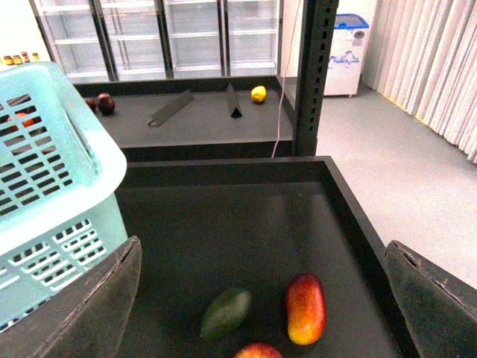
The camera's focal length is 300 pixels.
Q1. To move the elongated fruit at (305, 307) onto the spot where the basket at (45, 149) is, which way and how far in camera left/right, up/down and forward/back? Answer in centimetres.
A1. 39.0 left / 24.5 up / 3.1 back

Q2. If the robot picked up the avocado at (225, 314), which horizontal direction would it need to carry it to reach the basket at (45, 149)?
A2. left

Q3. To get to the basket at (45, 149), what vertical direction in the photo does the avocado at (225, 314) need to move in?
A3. up

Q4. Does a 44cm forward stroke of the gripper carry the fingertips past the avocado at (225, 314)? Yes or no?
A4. Yes

